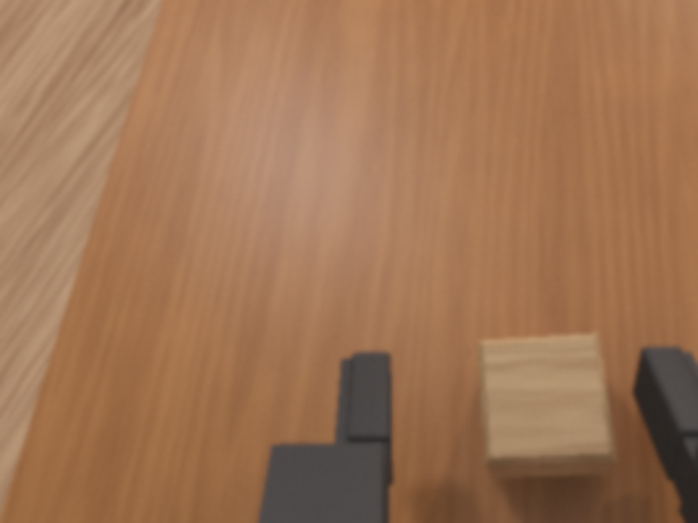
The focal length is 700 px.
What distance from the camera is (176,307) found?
213 mm

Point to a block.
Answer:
(545,406)

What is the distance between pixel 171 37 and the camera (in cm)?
25.7

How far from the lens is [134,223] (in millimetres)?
229

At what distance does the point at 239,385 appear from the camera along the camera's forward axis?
0.199 metres

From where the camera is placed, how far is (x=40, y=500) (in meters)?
0.200

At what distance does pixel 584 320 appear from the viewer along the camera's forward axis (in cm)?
18.2

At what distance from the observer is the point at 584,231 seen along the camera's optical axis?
19.1 centimetres

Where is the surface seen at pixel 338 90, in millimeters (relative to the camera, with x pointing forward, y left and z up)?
(230, 3, 57)

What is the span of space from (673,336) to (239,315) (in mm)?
118

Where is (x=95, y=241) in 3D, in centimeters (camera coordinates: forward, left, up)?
(22.9, 8.1, 0.7)

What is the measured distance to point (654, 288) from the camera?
0.590 feet
